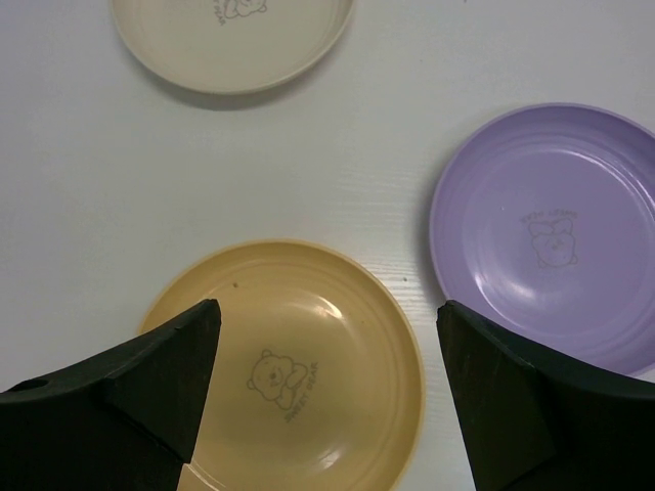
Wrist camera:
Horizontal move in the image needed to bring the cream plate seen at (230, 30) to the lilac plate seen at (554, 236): right.
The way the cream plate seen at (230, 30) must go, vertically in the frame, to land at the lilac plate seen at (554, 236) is down.
